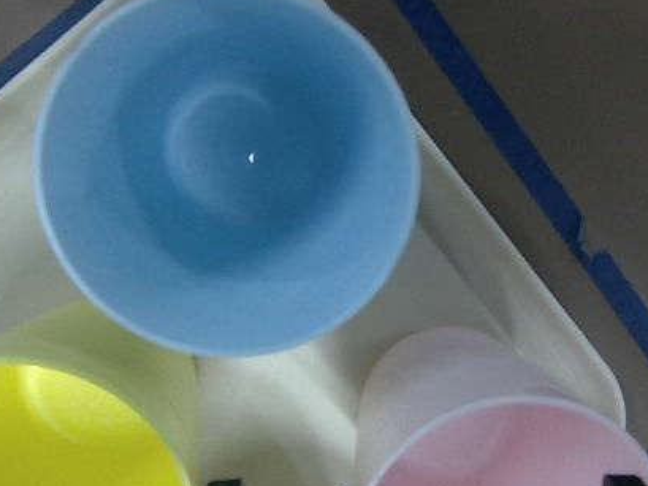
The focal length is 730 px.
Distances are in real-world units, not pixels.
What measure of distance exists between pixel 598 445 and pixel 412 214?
0.314ft

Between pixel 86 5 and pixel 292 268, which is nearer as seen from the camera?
pixel 292 268

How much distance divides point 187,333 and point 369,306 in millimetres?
94

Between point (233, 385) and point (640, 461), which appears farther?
point (233, 385)

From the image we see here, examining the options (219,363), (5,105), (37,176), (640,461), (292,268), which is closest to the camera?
(37,176)

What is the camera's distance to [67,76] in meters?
0.143

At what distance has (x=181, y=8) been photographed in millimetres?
151

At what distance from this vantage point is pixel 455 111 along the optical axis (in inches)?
9.14

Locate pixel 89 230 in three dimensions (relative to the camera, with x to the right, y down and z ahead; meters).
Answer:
(-0.050, -0.003, 0.159)

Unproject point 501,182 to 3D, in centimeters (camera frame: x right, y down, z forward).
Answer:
(5.8, -2.0, 23.8)

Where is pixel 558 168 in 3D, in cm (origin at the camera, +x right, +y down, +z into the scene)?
(7.7, -2.4, 23.8)

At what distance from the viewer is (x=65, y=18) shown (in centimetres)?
22.2

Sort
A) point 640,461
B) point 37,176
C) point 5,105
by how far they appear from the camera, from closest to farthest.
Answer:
point 37,176, point 640,461, point 5,105

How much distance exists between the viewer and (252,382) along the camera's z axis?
0.245 metres

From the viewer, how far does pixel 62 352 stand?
0.163 m

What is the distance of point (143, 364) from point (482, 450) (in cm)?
13.1

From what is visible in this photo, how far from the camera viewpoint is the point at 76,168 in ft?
0.524

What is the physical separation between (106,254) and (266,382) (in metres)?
0.098

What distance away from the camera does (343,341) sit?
244 millimetres

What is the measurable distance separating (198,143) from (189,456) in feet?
0.318

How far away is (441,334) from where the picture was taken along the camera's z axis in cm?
24.0

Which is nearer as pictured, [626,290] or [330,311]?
[330,311]

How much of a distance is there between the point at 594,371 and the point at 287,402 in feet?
0.340
